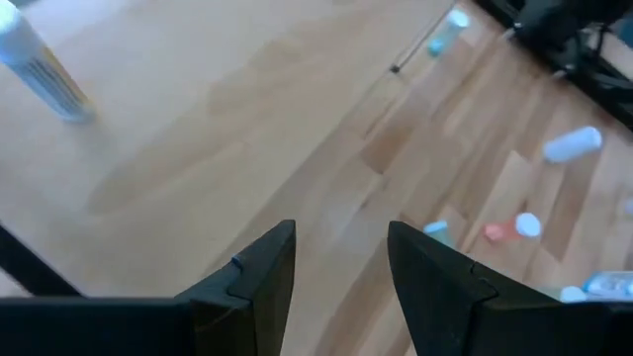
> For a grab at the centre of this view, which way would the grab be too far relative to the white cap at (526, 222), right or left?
Left.
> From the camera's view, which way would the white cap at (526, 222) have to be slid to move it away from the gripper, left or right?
Right.
